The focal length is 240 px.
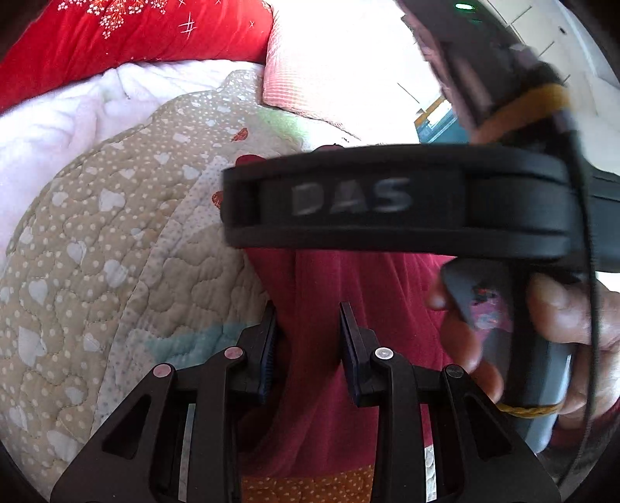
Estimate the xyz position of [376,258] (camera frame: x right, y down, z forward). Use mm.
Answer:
(57, 4, 189)

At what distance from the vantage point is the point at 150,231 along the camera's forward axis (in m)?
0.118

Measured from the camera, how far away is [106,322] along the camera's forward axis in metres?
0.079

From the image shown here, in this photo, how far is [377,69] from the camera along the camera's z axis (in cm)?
34.5

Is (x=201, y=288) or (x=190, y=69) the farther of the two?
(x=190, y=69)

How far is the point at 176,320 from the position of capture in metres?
0.105

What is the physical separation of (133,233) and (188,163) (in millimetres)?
80

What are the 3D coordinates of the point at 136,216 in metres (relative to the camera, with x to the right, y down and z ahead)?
(-0.102, -0.023, 0.116)

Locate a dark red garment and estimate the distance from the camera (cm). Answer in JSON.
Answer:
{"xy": [348, 271], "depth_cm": 16.3}

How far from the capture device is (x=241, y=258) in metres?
0.149

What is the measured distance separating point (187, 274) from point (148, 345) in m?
0.046

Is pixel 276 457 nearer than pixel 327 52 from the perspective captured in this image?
Yes

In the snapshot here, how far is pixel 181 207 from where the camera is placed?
5.55 inches

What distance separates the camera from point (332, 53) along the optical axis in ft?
0.947

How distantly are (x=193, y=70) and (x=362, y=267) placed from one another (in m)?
0.398

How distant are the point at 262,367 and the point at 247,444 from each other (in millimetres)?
59

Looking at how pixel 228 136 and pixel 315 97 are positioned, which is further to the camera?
pixel 315 97

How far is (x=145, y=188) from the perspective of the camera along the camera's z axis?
127mm
